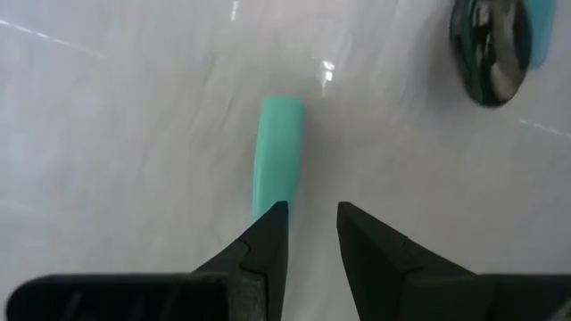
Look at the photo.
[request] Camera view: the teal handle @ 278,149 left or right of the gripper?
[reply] left
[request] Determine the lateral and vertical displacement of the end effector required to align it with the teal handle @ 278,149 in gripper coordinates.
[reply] left by 0.014 metres, up by 0.021 metres
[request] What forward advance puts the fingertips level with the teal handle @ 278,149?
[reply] 0.015 metres
